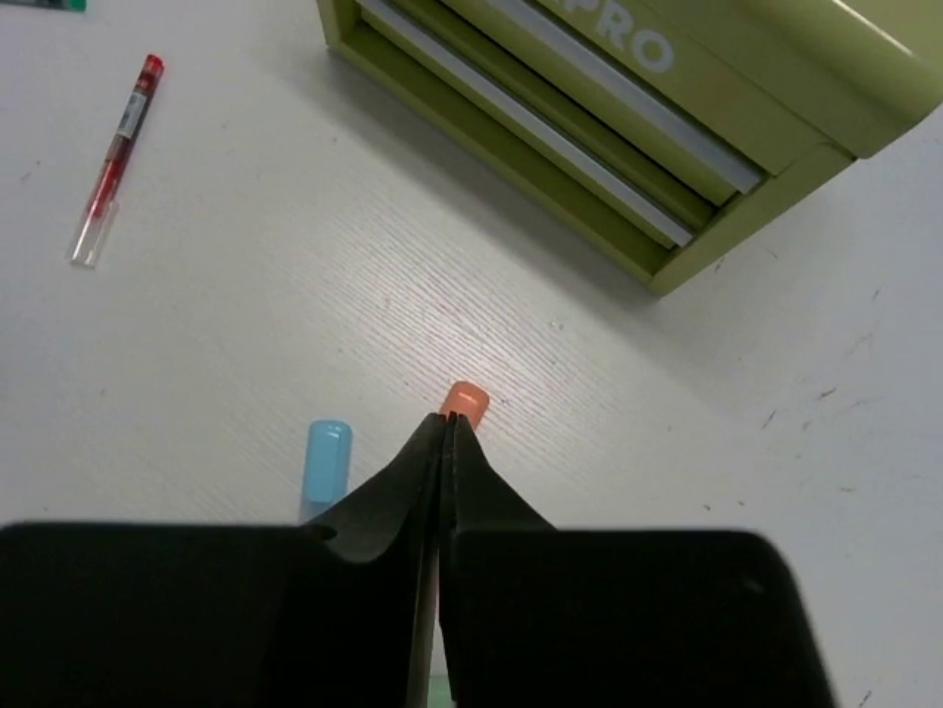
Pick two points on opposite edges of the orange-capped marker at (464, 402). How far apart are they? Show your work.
Physical size ≈ 2.3 cm
Endpoints: (448, 395), (484, 411)
Apparent size = √((484 − 448)² + (411 − 395)²) = 39 px
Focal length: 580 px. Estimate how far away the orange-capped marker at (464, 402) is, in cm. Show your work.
Distance from the camera = focal length × physical size / apparent size = 580 × 2.3 / 39 = 34.2 cm
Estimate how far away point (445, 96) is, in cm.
36.2
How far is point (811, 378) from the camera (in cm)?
36.9
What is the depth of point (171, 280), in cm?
34.8
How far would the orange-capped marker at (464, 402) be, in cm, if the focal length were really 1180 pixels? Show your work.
Distance from the camera = focal length × physical size / apparent size = 1180 × 2.3 / 39 = 69.6 cm
